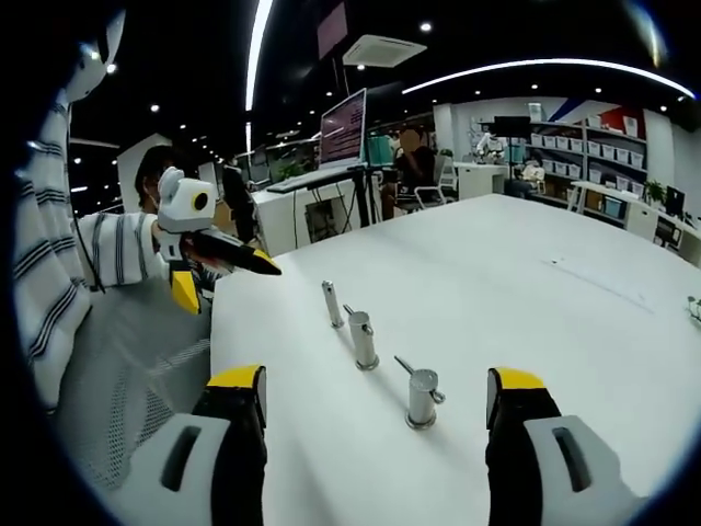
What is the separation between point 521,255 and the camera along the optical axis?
39.8cm

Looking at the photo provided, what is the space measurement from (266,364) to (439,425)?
202 millimetres

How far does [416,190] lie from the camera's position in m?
2.098

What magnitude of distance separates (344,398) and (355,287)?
0.670 ft

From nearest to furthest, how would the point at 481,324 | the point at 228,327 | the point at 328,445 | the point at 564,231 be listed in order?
the point at 328,445 → the point at 481,324 → the point at 228,327 → the point at 564,231

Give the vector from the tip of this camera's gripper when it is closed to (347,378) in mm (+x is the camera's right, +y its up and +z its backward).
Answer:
(-23, -51, -94)

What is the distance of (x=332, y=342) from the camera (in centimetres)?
27.1

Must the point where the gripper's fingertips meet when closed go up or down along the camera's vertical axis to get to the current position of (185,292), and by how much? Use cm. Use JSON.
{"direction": "up", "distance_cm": 4.1}

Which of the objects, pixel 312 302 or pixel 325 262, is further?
pixel 325 262

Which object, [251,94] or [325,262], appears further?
[251,94]

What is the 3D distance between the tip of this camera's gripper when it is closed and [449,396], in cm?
10.8

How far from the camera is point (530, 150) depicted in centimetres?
366.0

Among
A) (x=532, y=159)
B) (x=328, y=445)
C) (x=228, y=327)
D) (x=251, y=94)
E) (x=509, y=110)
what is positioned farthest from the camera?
(x=509, y=110)

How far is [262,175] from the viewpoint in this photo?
14.117ft

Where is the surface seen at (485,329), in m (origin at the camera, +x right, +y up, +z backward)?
(0.144, -0.073, -0.249)

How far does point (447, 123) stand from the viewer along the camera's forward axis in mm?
4713

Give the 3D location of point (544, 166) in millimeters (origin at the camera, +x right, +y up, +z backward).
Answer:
(3823, 2201, -3521)

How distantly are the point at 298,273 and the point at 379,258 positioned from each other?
0.548 ft

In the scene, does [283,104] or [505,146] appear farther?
[283,104]

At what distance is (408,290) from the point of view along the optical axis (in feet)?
1.153

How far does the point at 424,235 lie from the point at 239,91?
14.078 feet

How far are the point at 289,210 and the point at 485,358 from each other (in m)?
1.971

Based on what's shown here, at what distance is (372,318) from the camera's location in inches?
11.99

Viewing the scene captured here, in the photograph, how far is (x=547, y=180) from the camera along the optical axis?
3.510 metres

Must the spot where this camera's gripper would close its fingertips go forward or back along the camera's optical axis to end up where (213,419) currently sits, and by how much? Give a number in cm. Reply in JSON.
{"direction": "back", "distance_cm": 5.0}

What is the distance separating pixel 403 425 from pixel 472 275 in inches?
10.83

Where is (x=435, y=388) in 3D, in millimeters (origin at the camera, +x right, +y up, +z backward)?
(46, -79, -135)
